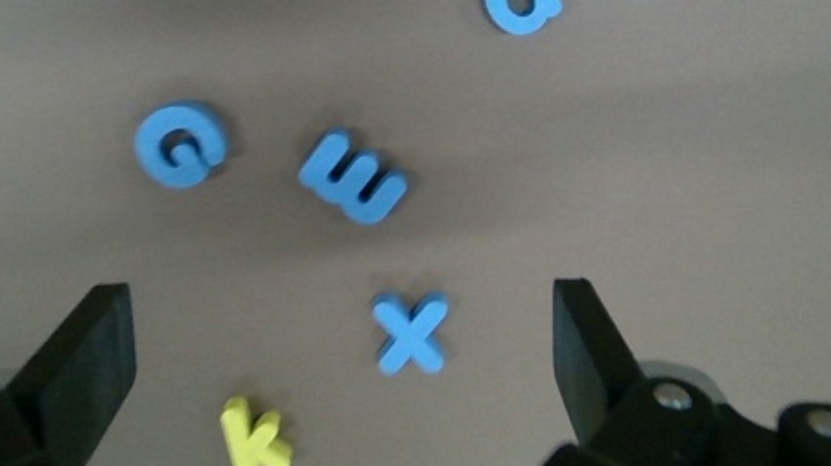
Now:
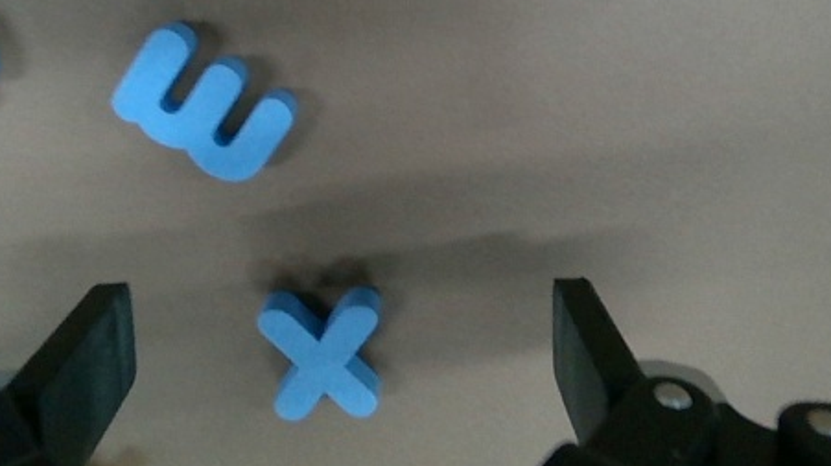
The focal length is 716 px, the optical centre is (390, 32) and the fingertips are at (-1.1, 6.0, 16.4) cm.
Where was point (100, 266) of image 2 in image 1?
[279, 273]
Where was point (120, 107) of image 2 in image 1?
[303, 178]
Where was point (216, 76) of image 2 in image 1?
[362, 161]
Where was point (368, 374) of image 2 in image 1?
[438, 345]
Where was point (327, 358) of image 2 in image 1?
[413, 334]
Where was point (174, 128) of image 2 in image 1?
[334, 191]
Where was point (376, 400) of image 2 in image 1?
[442, 362]
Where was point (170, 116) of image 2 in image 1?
[332, 184]
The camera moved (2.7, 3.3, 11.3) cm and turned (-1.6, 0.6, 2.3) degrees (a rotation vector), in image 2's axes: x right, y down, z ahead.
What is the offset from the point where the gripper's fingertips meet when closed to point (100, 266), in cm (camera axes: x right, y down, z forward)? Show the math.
Same point in image 1: (279, 273)
Lens distortion: small
With the camera's turn undone = (279, 273) rotated by (1.6, -0.6, -2.3) degrees = (282, 256)
Shift in x = 282 - 100 = 182 px
Pixels from centre = 282 - 390 = -108 px
Depth = (focal length * move right - pixels from centre * move ahead) / shift = (716 * 2.7 - (-108) * 11.3) / 182 = (1933.2 - (-1220.4)) / 182 = 3153.6 / 182 = 17.3 cm
Right of the camera = (x - centre x) * depth / focal length = (100 - 390) * 17.3 / 716 = -7.0 cm
Down from the camera = (y - centre y) * depth / focal length = (266 - 32) * 17.3 / 716 = 5.7 cm
Offset = (right, down, depth) - fingertips = (-7.0, 5.7, 17.3) - (-1.1, 6.0, 16.4) = (-5.9, -0.3, 0.9) cm
If I closed now, would that point be between the fingertips? no
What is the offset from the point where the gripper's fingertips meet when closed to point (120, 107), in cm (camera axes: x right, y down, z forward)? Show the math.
Same point in image 1: (303, 178)
Lens distortion: small
With the camera's turn undone = (303, 178) rotated by (1.6, -0.6, -2.3) degrees = (301, 161)
Shift in x = 301 - 120 = 181 px
Pixels from centre = 301 - 390 = -89 px
Depth = (focal length * move right - pixels from centre * move ahead) / shift = (716 * 2.7 - (-89) * 11.3) / 181 = (1933.2 - (-1005.7)) / 181 = 2938.9 / 181 = 16.2 cm
Right of the camera = (x - centre x) * depth / focal length = (120 - 390) * 16.2 / 716 = -6.1 cm
Down from the camera = (y - centre y) * depth / focal length = (107 - 32) * 16.2 / 716 = 1.7 cm
Offset = (right, down, depth) - fingertips = (-6.1, 1.7, 16.2) - (-1.1, 6.0, 16.4) = (-5.0, -4.3, -0.2) cm
If I closed now, would that point be between the fingertips? no
